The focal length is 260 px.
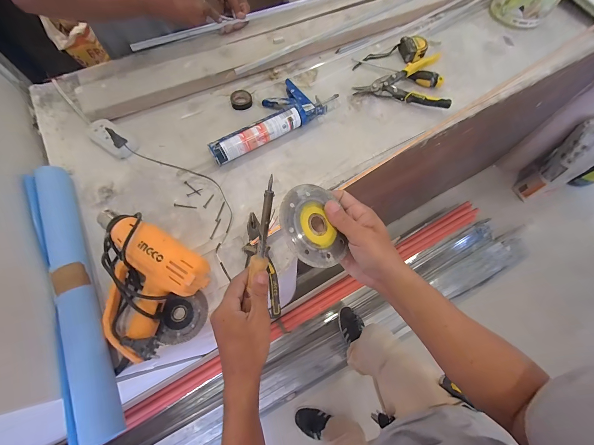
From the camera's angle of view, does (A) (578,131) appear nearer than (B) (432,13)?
No

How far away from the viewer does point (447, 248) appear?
137.6 centimetres

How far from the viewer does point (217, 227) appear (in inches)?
21.05

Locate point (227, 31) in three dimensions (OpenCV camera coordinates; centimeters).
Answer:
(-18.5, -51.3, 69.1)

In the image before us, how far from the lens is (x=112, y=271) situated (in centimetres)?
45.1

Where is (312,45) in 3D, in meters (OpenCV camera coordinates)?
(0.043, -0.489, 0.712)

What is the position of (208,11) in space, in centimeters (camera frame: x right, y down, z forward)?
(-21.5, -51.5, 62.9)

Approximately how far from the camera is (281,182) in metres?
0.58

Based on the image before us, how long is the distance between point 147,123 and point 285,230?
1.797 ft

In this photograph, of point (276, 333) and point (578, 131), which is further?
point (578, 131)

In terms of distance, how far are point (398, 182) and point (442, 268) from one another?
0.79 metres

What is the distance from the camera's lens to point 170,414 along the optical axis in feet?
3.38

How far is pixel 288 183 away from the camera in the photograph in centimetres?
58.0

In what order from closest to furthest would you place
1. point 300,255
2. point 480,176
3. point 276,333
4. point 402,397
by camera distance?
point 300,255
point 402,397
point 276,333
point 480,176

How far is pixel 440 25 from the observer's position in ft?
2.47

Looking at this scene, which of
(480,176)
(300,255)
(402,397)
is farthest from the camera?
(480,176)

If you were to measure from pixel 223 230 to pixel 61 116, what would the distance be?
51.2cm

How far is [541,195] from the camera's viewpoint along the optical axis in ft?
4.90

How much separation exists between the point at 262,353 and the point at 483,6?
1.15 meters

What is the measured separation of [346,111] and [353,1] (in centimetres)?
39.6

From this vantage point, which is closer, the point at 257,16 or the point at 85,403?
the point at 85,403

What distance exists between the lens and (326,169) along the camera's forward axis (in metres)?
0.60

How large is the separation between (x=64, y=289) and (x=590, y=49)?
143.3cm
